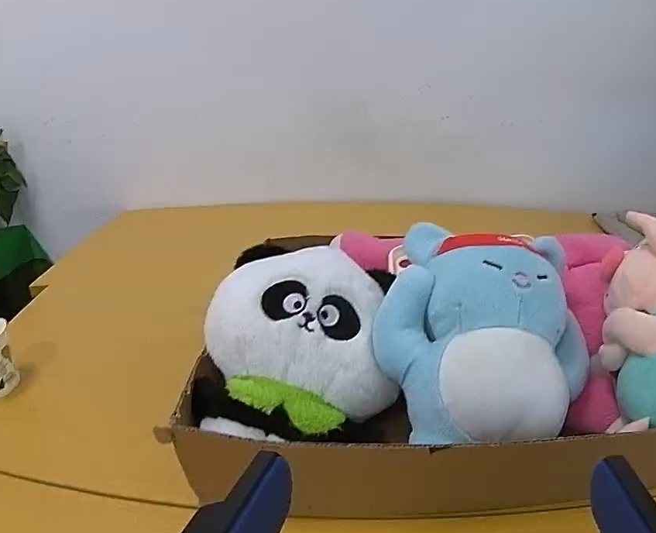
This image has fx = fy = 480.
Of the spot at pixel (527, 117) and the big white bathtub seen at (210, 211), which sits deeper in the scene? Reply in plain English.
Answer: I'd need a view that shows the big white bathtub, and this one doesn't.
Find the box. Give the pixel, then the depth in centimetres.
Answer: (476, 478), 27.3 cm
